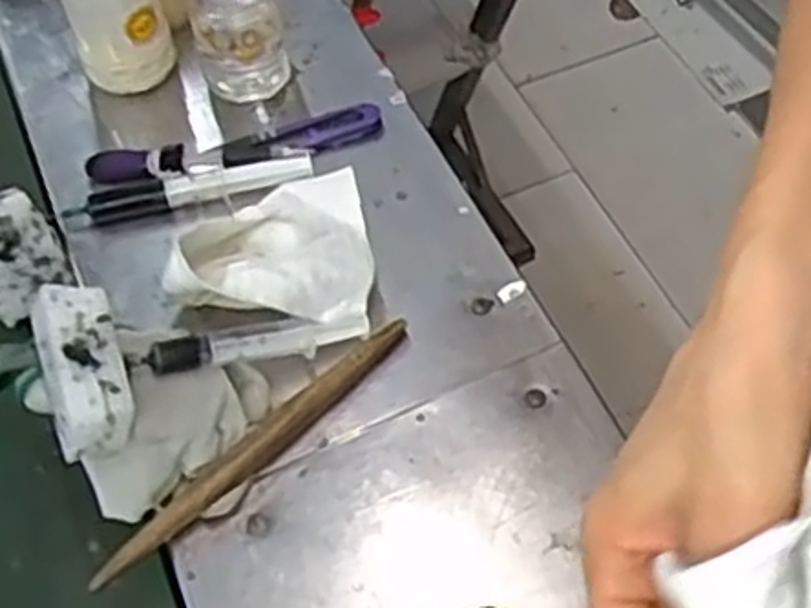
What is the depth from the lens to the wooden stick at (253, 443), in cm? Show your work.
Edge pixels: (89, 587), (406, 328)
True span across the line of sight ≈ 20.8 cm
Span in the image = √((406 - 89)² + (587 - 328)²) = 409 px
Focal length ≈ 1050 px
Depth = focal length × true span / span in the image = 1050 × 20.8 / 409 = 53.4 cm
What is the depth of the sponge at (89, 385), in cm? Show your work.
Edge pixels: (63, 285), (102, 454)
True span across the line of sight ≈ 8.3 cm
Span in the image = √((102 - 63)² + (454 - 285)²) = 173 px
Depth = focal length × true span / span in the image = 1050 × 8.3 / 173 = 50.4 cm
